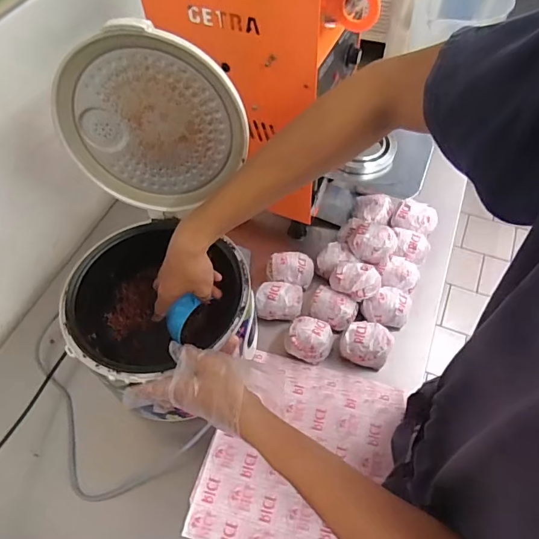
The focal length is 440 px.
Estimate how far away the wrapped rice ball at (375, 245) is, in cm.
79.6
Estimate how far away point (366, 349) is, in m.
0.70
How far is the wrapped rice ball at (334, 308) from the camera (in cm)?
76.2
